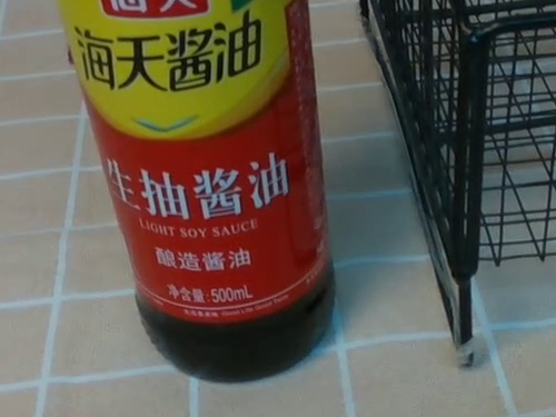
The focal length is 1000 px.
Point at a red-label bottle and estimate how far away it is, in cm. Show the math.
Location: (196, 133)
Endpoints: (94, 132), (317, 112)
Size in pixels = √((317 - 94)² + (132 - 112)²) = 224 px
Physical size ≈ 6.1 cm
Depth = focal length × physical size / size in pixels = 1000 × 6.1 / 224 = 27.2 cm
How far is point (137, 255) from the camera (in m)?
0.31
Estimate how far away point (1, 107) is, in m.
0.46
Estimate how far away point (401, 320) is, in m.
0.35
